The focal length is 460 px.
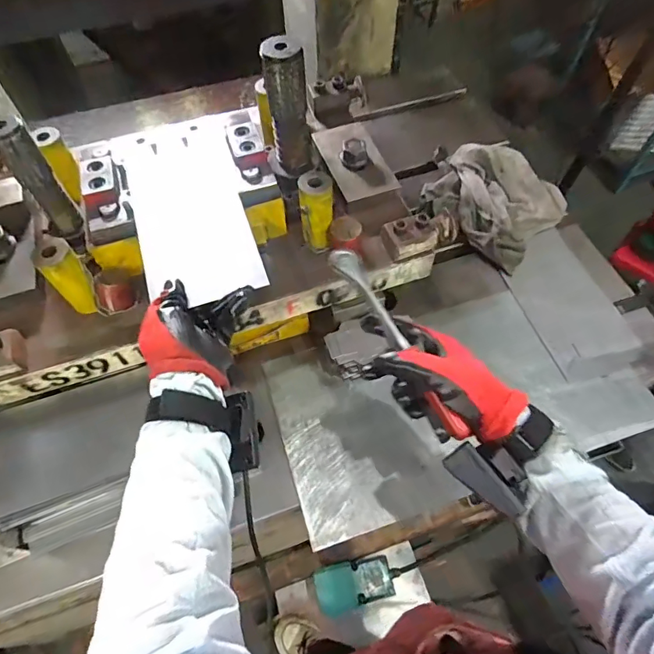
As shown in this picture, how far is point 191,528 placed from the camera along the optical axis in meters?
0.317

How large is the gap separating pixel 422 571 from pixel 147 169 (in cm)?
125.3

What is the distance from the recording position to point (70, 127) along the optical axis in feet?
4.332

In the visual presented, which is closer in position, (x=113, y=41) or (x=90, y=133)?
(x=90, y=133)

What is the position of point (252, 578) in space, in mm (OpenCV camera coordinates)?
(-189, 640, 1165)

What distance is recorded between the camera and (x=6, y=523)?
493 millimetres

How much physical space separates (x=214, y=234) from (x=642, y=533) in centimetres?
47.9

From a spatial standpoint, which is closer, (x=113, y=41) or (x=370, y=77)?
(x=370, y=77)

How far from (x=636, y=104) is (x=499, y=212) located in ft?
5.564

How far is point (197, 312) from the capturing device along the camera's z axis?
45.7 centimetres

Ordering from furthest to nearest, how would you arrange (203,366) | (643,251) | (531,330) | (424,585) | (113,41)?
(113,41), (424,585), (643,251), (531,330), (203,366)

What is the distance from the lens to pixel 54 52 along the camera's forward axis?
1773 mm

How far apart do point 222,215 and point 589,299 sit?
56.8 centimetres

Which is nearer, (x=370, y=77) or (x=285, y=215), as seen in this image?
(x=285, y=215)

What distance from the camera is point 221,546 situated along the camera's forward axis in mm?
340

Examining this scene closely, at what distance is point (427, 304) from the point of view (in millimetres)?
707

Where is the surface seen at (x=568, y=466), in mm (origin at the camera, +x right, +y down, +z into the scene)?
(198, 114, 376)

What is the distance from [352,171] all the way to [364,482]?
41.7 cm

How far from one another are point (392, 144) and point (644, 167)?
204.0 cm

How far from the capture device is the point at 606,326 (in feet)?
2.288

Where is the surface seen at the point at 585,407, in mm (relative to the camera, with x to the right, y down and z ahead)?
(355, 110, 629)

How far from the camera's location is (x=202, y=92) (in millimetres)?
1354

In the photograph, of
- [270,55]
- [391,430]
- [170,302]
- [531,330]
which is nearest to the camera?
[170,302]
